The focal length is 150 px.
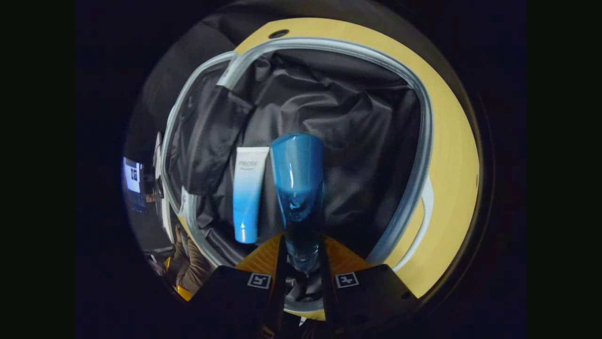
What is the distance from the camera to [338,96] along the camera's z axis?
148mm

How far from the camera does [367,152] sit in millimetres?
144

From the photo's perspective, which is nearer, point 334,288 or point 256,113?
point 334,288

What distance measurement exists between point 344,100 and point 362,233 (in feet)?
0.55

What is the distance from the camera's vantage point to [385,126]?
13.3 centimetres

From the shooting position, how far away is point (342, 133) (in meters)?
0.15

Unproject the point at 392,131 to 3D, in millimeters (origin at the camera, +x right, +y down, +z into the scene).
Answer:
(98, -61, 129)

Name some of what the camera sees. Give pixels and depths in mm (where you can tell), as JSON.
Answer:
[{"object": "blue bottle", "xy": [297, 181]}, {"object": "tube", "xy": [248, 193], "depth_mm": 164}]

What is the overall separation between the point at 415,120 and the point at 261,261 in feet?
0.62

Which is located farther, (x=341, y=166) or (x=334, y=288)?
(x=341, y=166)

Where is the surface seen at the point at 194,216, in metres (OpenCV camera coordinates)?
(-0.152, 0.055, 0.188)

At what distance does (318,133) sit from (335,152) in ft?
0.10

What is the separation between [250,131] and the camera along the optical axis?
181 mm

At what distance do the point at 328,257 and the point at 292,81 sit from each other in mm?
224

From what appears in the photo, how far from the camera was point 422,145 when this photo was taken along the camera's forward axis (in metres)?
0.09

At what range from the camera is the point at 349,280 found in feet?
0.21

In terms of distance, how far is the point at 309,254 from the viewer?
0.13 meters

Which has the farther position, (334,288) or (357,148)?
(357,148)
